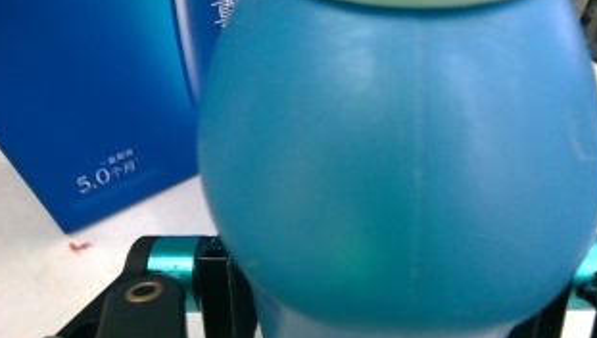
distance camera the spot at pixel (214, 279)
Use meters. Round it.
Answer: roughly 0.08 meters
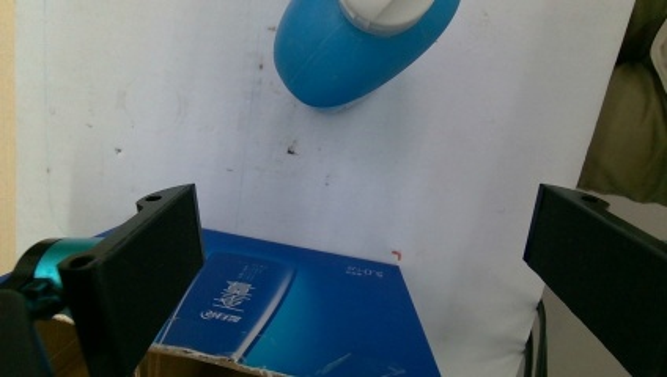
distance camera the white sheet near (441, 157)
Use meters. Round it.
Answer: roughly 0.30 meters
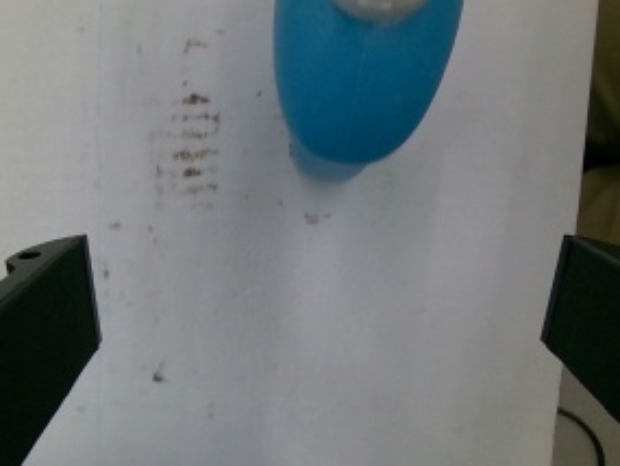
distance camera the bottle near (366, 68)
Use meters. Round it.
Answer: roughly 0.18 meters
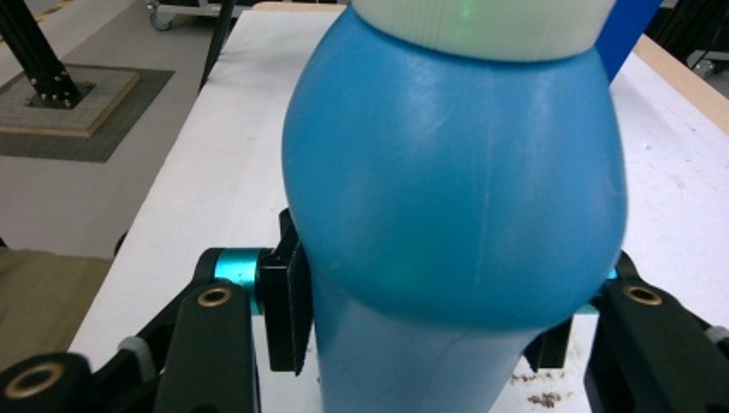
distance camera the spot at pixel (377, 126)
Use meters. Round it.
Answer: roughly 0.05 meters
